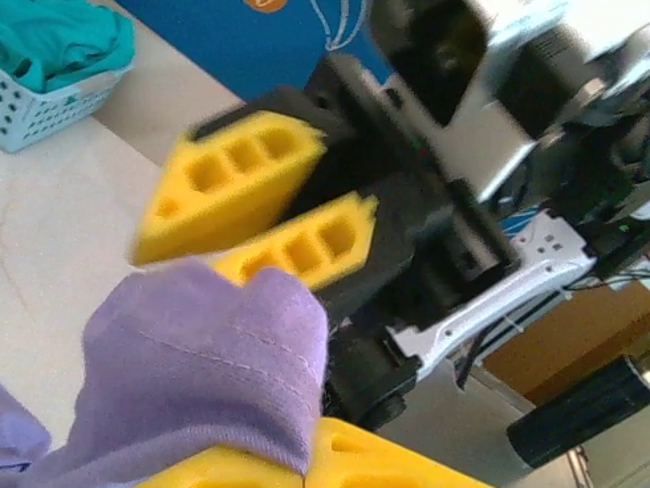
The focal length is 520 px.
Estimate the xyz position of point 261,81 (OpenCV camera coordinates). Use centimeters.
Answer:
(-8.3, -21.1, 67.9)

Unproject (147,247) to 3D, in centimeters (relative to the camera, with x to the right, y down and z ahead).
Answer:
(-4.8, 0.1, 13.8)

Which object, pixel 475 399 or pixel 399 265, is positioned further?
pixel 475 399

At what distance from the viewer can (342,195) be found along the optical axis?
18.3 centimetres

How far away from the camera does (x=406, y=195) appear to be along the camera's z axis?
154 millimetres

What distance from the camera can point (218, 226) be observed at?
15.0 centimetres

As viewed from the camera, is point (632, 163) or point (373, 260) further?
point (632, 163)

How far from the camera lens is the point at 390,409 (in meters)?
0.445

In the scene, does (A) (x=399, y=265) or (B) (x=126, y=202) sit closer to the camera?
(A) (x=399, y=265)

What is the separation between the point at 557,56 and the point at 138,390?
11.3 centimetres

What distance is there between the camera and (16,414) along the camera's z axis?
348 mm

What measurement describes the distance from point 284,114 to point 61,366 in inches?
13.66

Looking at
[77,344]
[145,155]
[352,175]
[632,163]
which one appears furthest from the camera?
[145,155]

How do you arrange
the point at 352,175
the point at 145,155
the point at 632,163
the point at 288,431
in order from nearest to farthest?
the point at 288,431, the point at 352,175, the point at 632,163, the point at 145,155

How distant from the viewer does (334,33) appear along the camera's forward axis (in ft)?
2.105

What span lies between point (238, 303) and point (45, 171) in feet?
1.786

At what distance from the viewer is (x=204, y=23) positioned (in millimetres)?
652

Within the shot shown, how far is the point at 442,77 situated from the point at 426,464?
0.333ft

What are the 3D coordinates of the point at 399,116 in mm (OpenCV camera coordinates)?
(25, -42, 175)

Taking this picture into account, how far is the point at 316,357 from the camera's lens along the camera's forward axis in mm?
87

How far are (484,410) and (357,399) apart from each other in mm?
435

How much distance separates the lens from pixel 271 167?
0.150 metres

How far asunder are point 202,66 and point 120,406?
651mm
